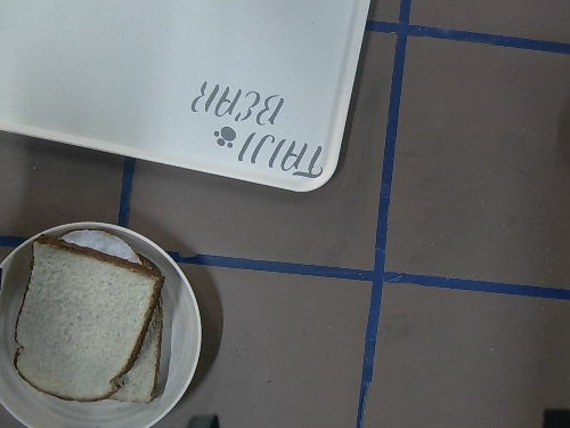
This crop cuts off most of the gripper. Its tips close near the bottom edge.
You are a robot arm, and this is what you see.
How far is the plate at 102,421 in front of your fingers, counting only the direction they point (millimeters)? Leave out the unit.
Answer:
316
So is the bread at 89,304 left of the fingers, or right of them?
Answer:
left
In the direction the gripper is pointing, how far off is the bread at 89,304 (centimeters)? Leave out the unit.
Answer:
29.2
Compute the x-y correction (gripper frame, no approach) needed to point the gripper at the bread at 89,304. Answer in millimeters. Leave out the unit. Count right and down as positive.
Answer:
-227, 36
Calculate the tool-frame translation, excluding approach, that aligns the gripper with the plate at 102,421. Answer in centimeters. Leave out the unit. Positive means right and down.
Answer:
-23.3, 15.4
